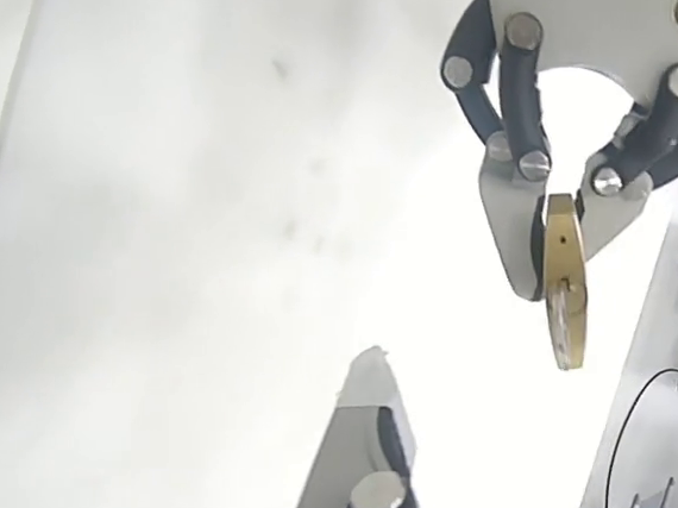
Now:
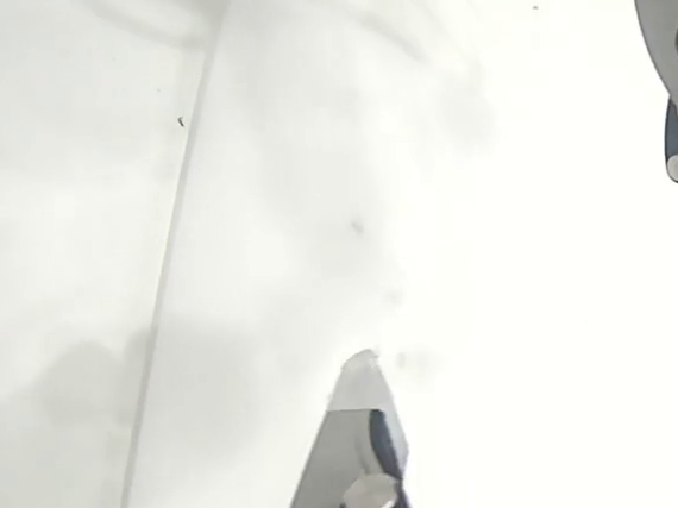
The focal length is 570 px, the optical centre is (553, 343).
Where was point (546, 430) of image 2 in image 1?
[473, 342]
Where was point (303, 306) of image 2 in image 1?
[206, 159]
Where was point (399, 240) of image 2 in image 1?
[336, 97]
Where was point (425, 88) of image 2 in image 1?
out of view
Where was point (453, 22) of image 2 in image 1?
out of view
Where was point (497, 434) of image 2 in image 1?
[421, 342]
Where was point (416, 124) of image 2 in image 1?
out of view
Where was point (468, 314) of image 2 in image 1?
[406, 202]
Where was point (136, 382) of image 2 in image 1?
out of view
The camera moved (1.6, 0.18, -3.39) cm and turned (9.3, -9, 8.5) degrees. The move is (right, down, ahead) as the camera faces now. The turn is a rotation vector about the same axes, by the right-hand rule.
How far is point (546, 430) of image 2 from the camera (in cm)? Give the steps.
Match in image 1: (473, 342)
Lens distortion: small
Corrected for the turn = (473, 342) rotated by (-9.3, 9, -8.5) degrees = (570, 440)
Shift in x = 570 - 546 = 24 px
Pixels from centre = 570 - 553 = 17 px
Depth = (focal length * move right - pixels from centre * move ahead) / shift = (570 * 1.6 - 17 * (-3.39)) / 24 = (912 - (-57.63)) / 24 = 969.63 / 24 = 40.4 cm
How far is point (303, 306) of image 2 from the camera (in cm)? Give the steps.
Match in image 1: (206, 159)
Lens distortion: too large to triangulate
Depth by eye ~ 26.2 cm
